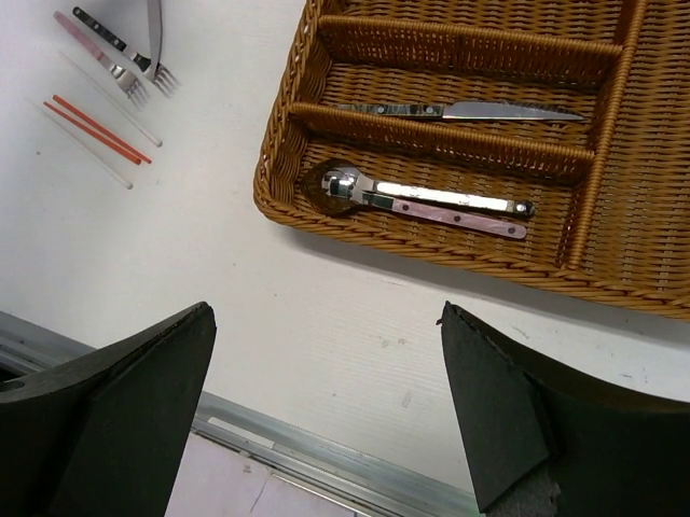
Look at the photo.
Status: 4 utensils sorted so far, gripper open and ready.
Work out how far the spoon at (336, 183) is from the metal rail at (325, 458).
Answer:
10.2 inches
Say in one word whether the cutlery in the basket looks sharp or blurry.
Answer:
Sharp
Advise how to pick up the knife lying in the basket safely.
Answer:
Grip it by the handle and keep clear of the blade.
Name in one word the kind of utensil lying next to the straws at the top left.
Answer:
Forks
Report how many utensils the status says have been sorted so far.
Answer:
The status says 4 utensils have been sorted so far.
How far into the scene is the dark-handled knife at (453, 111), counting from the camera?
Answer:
15.2 inches
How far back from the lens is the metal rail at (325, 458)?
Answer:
15.5 inches
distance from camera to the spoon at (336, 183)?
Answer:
15.7 inches
